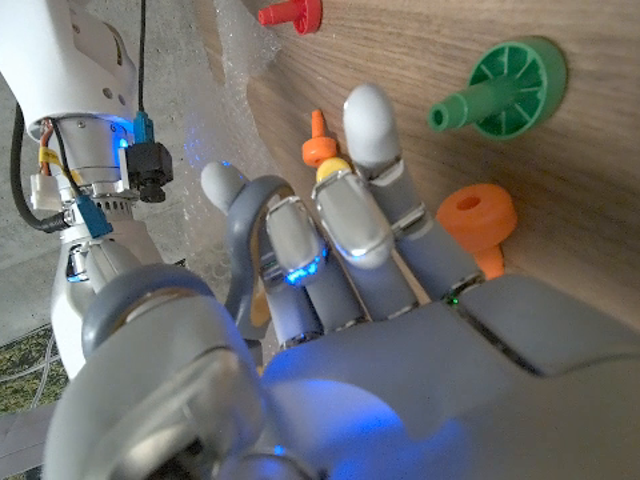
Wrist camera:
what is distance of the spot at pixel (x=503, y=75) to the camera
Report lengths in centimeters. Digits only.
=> 13.2
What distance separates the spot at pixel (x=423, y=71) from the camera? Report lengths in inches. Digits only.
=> 7.3
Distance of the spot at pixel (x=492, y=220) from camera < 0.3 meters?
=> yes
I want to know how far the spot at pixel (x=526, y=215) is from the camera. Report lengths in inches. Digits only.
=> 6.2
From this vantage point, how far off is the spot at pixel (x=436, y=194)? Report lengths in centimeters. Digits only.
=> 20.8
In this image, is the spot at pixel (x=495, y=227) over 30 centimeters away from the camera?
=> no
